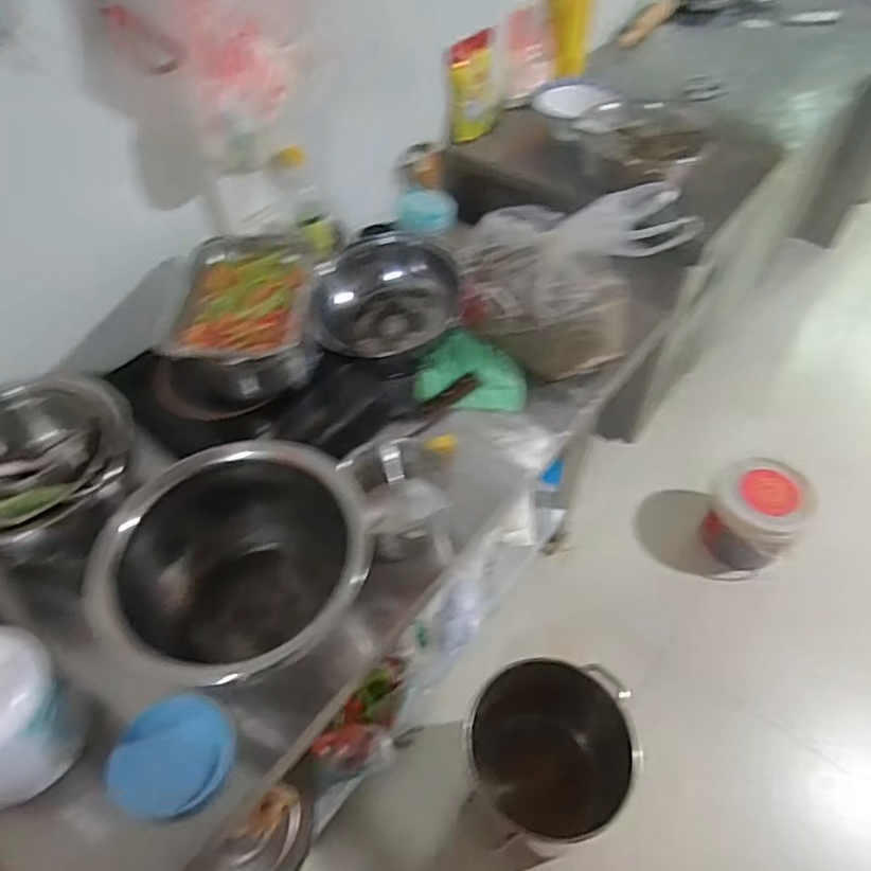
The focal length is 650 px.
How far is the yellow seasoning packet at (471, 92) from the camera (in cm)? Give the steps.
Edge pixels: (470, 35), (472, 141)
True span: about 23.0 cm
Span in the image = sqrt((472 - 470)^2 + (141 - 35)^2) = 106 px
Distance = focal length * true span / span in the image = 650 * 23.0 / 106 = 141.0 cm
